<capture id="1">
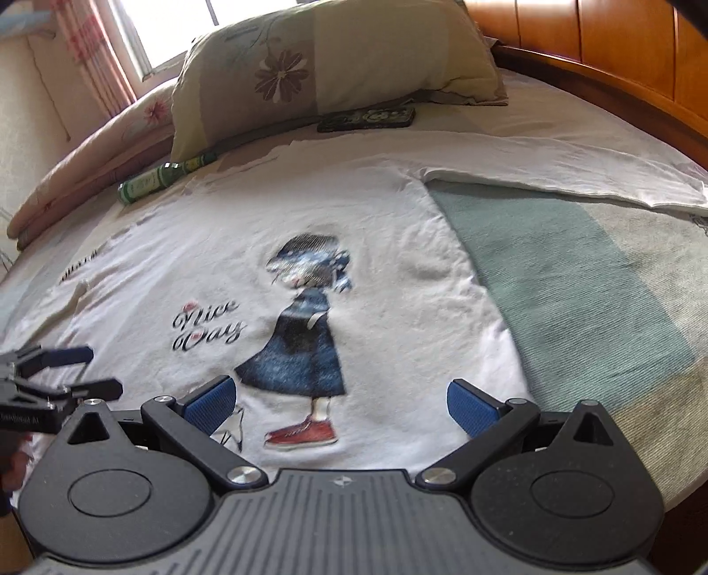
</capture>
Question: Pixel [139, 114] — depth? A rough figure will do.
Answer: The depth is 67 centimeters.

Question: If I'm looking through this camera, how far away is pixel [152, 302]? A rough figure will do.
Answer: The depth is 29 centimeters.

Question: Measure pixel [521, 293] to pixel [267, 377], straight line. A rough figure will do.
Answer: It comes to 17 centimeters.

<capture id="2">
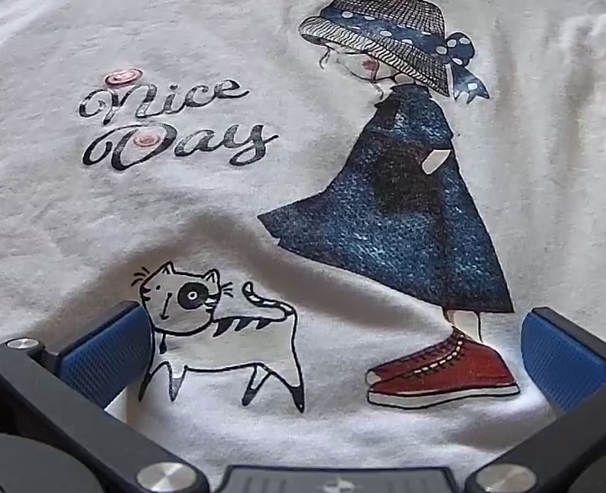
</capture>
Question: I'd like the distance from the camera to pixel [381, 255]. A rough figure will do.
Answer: Roughly 16 centimeters.

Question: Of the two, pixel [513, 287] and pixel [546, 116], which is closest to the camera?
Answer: Closer: pixel [513, 287]

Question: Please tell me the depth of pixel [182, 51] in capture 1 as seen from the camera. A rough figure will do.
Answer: Maybe 179 centimeters.

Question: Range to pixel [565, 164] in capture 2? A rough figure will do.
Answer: It's roughly 18 centimeters from the lens.

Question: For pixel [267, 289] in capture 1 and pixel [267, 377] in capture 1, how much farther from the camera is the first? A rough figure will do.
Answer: Just about 5 centimeters.

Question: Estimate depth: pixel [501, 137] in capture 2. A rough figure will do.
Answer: Approximately 19 centimeters.

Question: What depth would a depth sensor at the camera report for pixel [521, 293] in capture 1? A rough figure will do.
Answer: Somewhere near 19 centimeters.

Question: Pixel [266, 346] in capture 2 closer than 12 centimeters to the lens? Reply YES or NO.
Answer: NO

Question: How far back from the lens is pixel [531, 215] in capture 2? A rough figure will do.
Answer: Roughly 17 centimeters from the viewpoint.

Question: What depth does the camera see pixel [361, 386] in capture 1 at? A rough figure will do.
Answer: Close to 18 centimeters.

